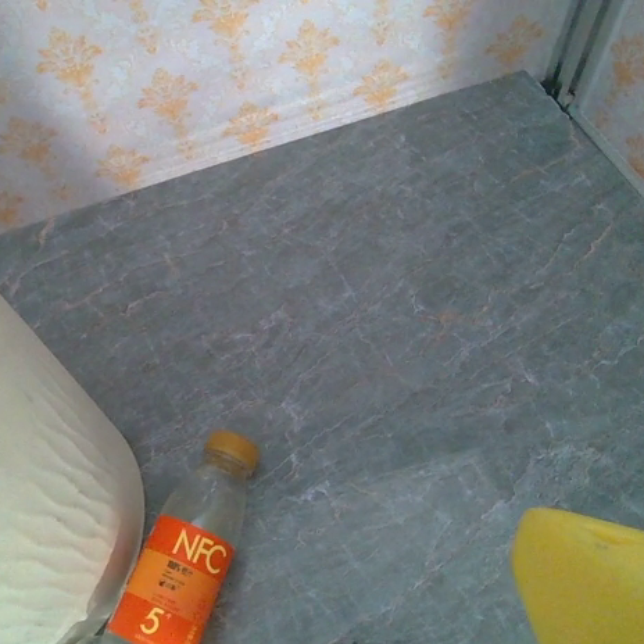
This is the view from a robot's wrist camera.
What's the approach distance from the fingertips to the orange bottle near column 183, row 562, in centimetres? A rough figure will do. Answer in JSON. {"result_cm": 17}
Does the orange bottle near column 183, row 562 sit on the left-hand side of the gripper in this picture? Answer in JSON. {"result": true}
